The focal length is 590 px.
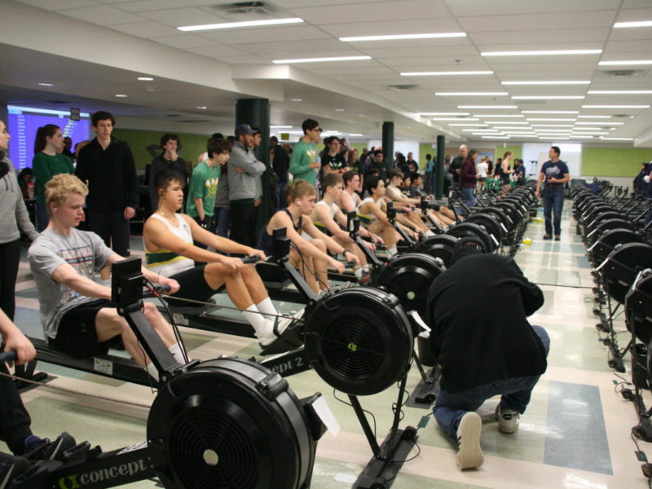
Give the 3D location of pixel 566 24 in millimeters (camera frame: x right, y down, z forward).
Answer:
(2130, -1949, 5239)

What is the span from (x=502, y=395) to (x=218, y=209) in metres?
4.34

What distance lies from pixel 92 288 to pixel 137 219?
7.71m

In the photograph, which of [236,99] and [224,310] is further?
[236,99]

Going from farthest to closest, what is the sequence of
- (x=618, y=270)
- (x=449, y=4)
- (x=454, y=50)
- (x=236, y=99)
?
(x=236, y=99) > (x=454, y=50) > (x=449, y=4) > (x=618, y=270)

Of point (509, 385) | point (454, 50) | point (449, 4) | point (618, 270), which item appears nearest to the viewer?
point (509, 385)

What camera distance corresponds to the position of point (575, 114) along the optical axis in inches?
529

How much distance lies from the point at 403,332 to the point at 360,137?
80.4 ft

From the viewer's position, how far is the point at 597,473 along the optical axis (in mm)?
2442

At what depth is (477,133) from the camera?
22.2 m

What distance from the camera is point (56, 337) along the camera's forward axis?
281 centimetres

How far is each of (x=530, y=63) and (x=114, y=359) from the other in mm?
6256

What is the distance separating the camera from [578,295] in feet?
18.8

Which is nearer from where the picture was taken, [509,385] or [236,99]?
[509,385]

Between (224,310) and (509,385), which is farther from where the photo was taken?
(224,310)

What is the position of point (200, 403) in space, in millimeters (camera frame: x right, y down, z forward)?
(-351, 445, 1652)

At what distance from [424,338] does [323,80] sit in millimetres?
6061

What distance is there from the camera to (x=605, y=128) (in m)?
17.3

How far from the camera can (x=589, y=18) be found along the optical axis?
4.98 meters

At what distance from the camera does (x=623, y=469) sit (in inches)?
97.2

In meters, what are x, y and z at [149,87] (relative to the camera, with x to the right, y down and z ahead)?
(-2.39, -2.12, 7.96)

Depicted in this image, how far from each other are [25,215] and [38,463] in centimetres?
192

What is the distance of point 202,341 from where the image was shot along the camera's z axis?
404cm
